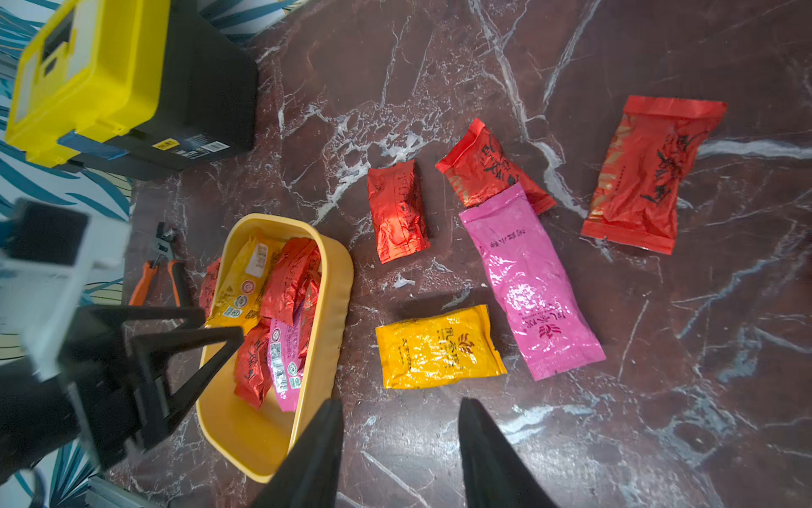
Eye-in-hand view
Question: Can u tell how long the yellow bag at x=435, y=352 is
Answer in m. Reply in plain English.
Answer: 0.103 m end to end.

